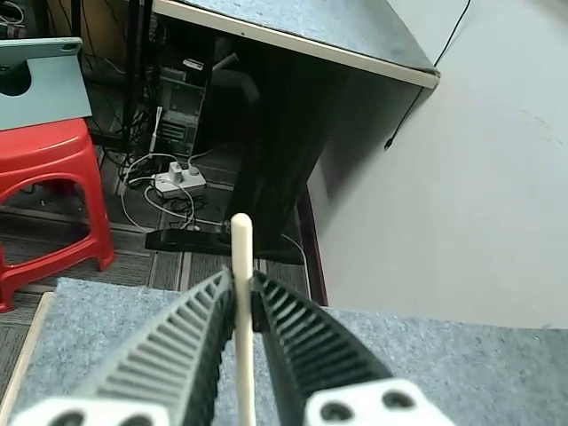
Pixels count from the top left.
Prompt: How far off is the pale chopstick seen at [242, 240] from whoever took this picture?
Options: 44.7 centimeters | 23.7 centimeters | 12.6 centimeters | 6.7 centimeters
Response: 12.6 centimeters

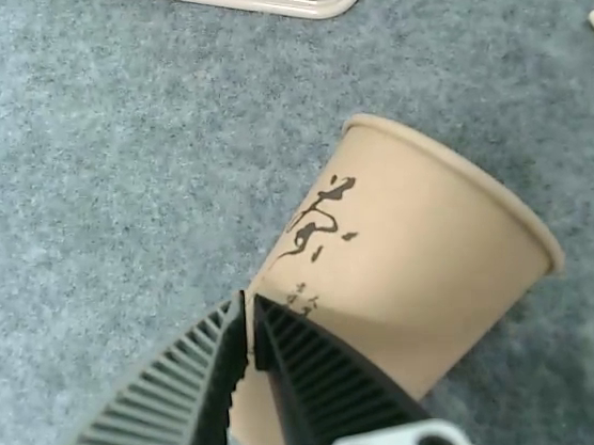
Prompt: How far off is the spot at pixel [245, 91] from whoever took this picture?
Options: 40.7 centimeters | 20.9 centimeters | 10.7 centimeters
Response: 20.9 centimeters

